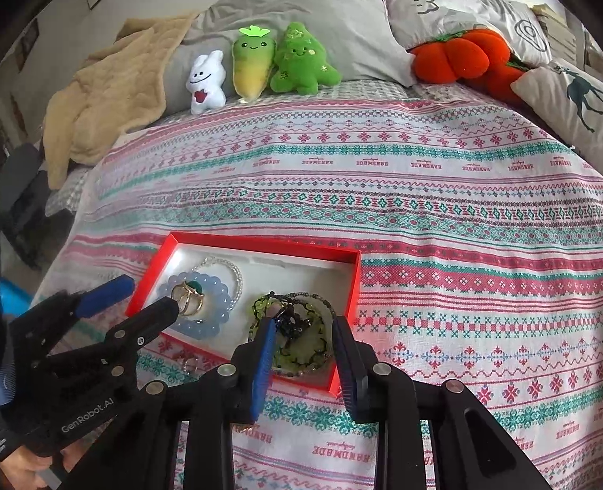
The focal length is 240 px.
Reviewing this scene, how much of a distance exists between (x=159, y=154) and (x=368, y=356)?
521mm

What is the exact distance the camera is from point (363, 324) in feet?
0.590

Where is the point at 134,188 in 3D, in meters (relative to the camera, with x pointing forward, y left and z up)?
(0.398, 0.334, 0.120)

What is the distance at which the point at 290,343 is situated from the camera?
14.4 cm

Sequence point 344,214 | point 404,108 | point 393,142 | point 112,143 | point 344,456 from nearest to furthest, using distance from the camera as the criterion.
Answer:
point 344,456 < point 344,214 < point 393,142 < point 404,108 < point 112,143

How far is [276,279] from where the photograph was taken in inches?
7.11

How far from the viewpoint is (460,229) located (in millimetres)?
214

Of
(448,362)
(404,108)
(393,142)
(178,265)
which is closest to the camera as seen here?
(448,362)

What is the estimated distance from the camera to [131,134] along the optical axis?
1.638 feet

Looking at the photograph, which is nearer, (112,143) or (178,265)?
(178,265)

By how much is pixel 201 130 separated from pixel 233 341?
410mm

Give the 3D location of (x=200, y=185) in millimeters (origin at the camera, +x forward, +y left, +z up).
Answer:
(322, 145, 87)

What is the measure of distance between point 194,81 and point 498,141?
2.231 feet

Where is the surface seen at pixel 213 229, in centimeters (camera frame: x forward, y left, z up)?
(26.7, 10.1, 1.8)

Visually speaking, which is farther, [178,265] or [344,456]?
[178,265]

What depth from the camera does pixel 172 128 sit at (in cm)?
43.7

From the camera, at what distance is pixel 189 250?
8.45 inches

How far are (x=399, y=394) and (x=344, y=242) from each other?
0.168 metres

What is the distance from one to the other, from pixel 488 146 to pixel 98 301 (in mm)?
465

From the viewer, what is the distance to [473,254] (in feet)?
0.623

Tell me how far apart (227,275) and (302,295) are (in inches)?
2.69

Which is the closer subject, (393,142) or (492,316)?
(492,316)

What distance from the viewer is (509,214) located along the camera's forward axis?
20.8 centimetres
